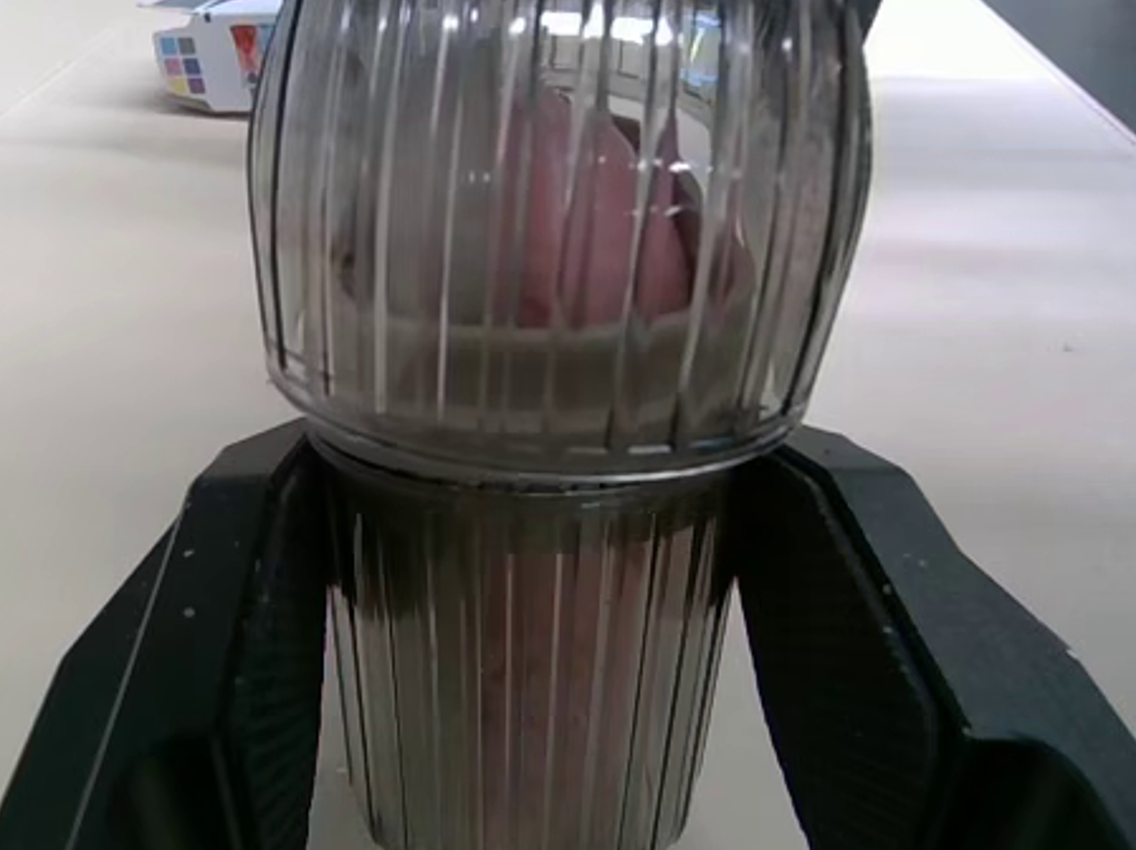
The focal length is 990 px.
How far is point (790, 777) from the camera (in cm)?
8.2
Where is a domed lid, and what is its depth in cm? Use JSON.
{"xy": [557, 153], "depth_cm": 6.7}
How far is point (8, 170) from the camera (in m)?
0.332
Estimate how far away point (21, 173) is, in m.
0.330
